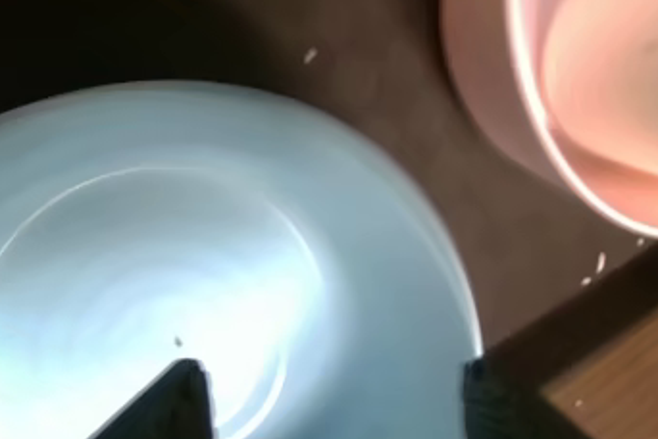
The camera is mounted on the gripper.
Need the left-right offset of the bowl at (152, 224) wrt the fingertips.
Best guess: 3.9 cm left.
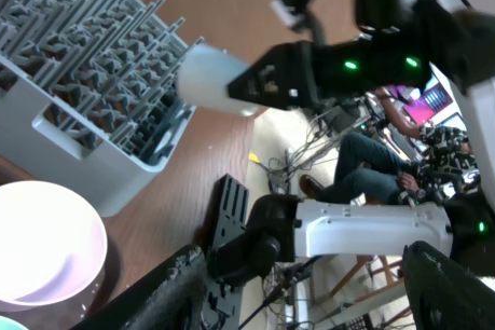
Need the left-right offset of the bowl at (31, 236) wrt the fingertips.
Best guess: 26.9 cm left.
